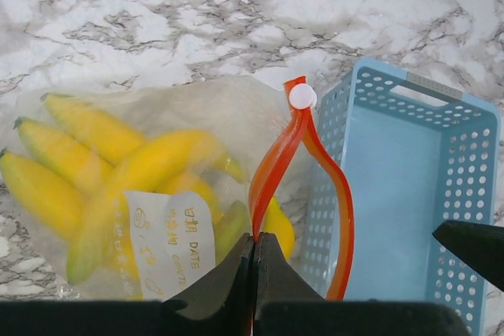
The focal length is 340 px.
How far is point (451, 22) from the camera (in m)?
0.500
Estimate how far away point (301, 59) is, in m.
0.412
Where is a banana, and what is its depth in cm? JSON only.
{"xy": [49, 198], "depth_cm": 25.7}
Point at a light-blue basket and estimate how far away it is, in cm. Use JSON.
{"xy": [419, 160], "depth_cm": 46.5}
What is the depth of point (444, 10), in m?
0.496
